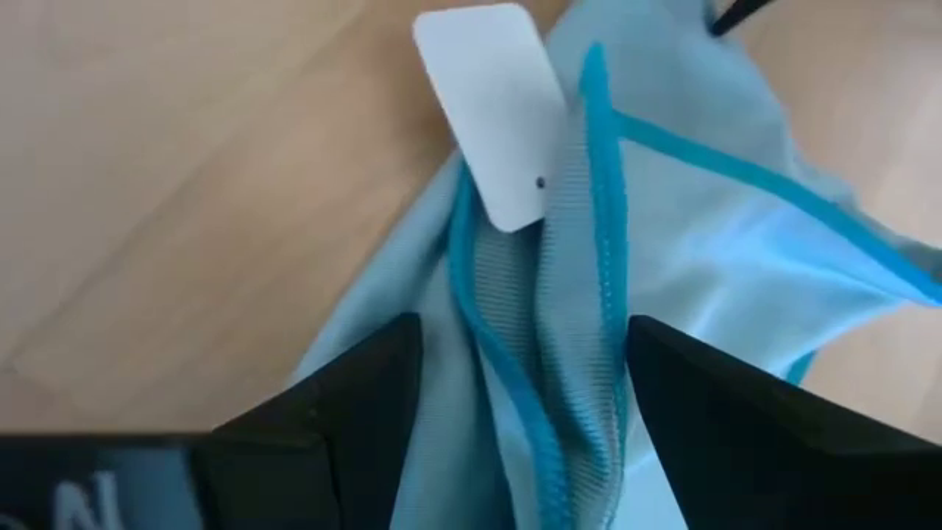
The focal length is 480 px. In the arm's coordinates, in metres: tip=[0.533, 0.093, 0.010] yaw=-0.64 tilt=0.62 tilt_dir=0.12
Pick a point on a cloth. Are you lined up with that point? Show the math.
Cloth: pixel (698, 234)
Spot straight below the gripper: (515, 344)
Gap right in the image ≈ 0.063 m
Gap up in the image ≈ 0.028 m
Image right, in the arm's axes = (cos(yaw), sin(yaw)) = (cos(-0.64), sin(-0.64)) = (0.802, -0.597)
Image up, in the arm's axes = (-sin(yaw), cos(yaw)) = (0.597, 0.802)
Move = gap right · image right + gap up · image up = 0.063 · (0.802, -0.597) + 0.028 · (0.597, 0.802) = (0.067, -0.015) m
Target = tip + move = (0.533, 0.093) + (0.067, -0.015) = (0.600, 0.078) m
Length of the move = √(0.067² + (-0.015)²) = 0.069 m
Lined up (within 0.02 m)? 0.069 ≥ 0.02, so no
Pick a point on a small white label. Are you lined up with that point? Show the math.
Small white label: pixel (495, 83)
Spot straight below the gripper: (515, 344)
Gap right in the image ≈ -0.006 m
Gap up in the image ≈ 0.059 m
Image right, in the arm's axes = (cos(yaw), sin(yaw)) = (cos(-0.64), sin(-0.64)) = (0.802, -0.597)
Image up, in the arm's axes = (-sin(yaw), cos(yaw)) = (0.597, 0.802)
Move = gap right · image right + gap up · image up = -0.006 · (0.802, -0.597) + 0.059 · (0.597, 0.802) = (0.030, 0.051) m
Target = tip + move = (0.533, 0.093) + (0.030, 0.051) = (0.563, 0.144) m
Length of the move = √(0.030² + 0.051²) = 0.059 m
Lined up (within 0.02 m)? 0.059 ≥ 0.02, so no
